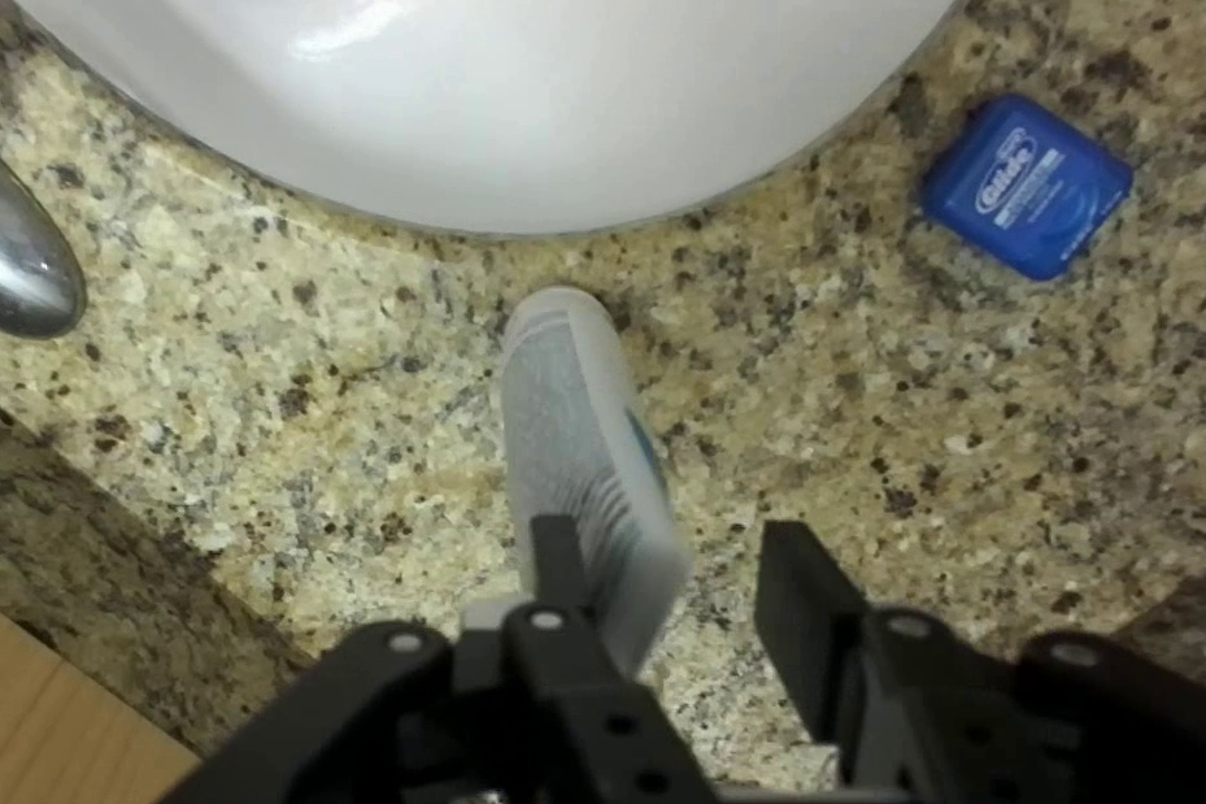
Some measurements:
Find the true width of the blue floss box located at x=1023, y=186. [millimeters]
~50 mm.
please estimate depth for the blue floss box located at x=1023, y=186
[millimeters]
~284 mm.
